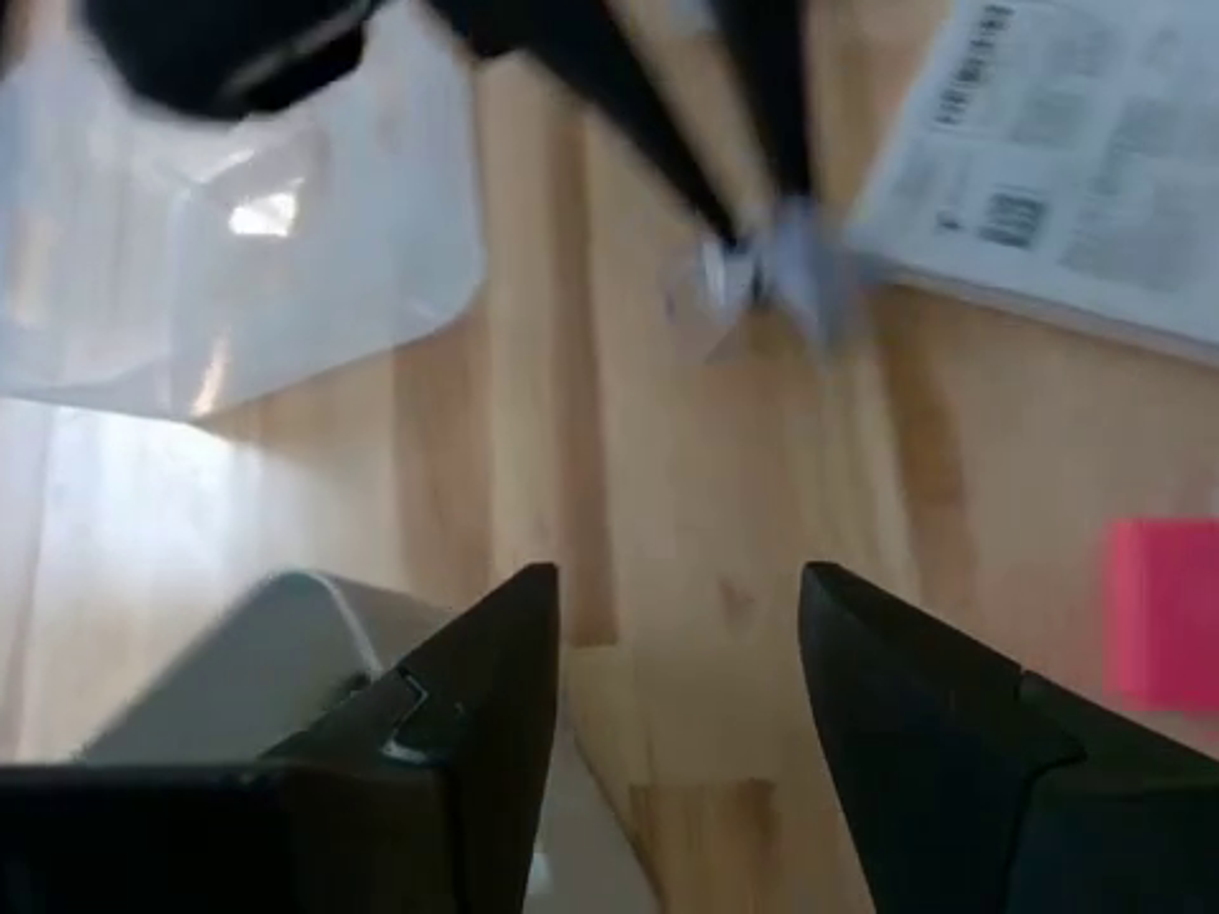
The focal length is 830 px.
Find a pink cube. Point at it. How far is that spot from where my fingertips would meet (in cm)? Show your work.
Where the fingertips would meet: at (696, 607), depth ≈ 11.0 cm
Pink cube: at (1205, 597), depth ≈ 16.1 cm
Forward = object depth − fingertip depth = 16.1 − 11.0 = 5.1 cm
Right of the fingertips ≈ 10.5 cm
Down from the fingertips ≈ 0.7 cm
Distance = √(forward² + right² + down²) = √(5.1² + 10.5² + 0.7²) = 11.7 cm
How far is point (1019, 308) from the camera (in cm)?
21.1
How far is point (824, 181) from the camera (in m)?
0.249
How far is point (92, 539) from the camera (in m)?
0.378
